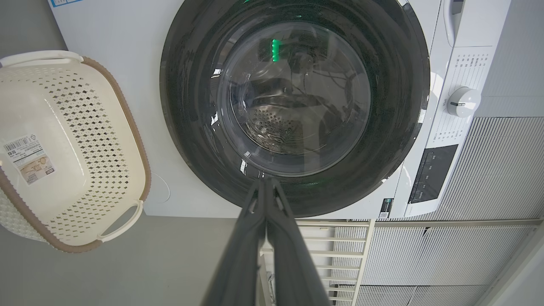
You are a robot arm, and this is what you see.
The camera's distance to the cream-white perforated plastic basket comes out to 40.4 centimetres.
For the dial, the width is 5.1 centimetres.
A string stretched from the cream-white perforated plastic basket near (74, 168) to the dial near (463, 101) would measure 72.6 centimetres.
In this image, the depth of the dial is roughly 32.6 centimetres.
